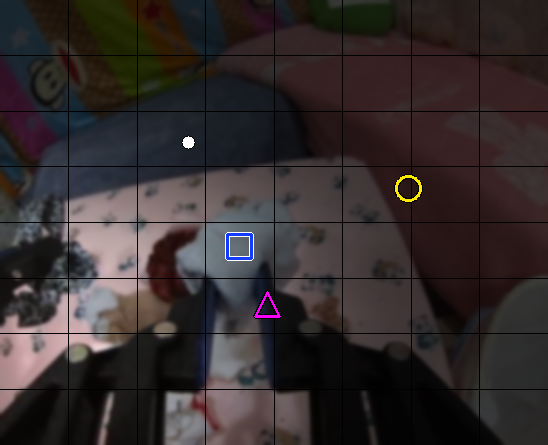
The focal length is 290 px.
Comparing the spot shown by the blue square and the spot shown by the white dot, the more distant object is the spot shown by the white dot.
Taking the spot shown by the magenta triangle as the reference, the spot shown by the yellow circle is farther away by 33.7 cm.
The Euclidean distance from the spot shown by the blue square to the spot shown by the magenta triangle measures 3.6 cm.
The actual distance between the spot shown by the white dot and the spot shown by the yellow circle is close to 46.7 cm.
